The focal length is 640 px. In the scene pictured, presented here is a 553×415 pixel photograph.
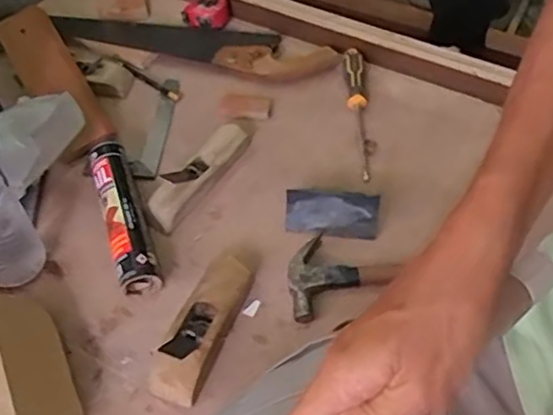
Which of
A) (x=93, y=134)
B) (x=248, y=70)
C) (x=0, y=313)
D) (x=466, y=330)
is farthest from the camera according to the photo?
(x=248, y=70)

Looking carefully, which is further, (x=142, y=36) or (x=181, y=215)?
(x=142, y=36)

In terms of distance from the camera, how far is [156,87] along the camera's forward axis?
99.0 centimetres

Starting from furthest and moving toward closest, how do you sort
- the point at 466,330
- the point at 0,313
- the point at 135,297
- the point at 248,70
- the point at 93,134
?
the point at 248,70 → the point at 93,134 → the point at 135,297 → the point at 0,313 → the point at 466,330

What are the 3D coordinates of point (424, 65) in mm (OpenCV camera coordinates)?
(224, -216, 979)

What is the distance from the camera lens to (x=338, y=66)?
1005mm

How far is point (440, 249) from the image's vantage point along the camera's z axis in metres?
0.315

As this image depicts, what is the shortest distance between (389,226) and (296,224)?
11.8 centimetres

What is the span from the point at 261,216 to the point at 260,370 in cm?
20.8

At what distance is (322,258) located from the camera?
2.587 ft

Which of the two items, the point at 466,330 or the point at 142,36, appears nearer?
the point at 466,330

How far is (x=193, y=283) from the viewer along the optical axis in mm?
776

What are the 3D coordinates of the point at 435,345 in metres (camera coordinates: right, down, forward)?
(0.072, 0.063, 0.297)

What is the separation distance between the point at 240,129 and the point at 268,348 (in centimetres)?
31.5

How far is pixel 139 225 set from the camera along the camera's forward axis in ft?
2.561

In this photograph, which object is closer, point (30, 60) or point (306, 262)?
point (306, 262)

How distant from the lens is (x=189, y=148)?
35.15 inches

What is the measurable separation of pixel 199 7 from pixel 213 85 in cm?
15.6

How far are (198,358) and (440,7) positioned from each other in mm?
945

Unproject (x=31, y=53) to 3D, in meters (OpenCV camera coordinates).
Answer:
(-0.383, -0.240, 0.976)

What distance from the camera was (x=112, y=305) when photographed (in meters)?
0.768

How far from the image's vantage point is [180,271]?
78.4 cm

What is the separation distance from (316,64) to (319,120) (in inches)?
4.29
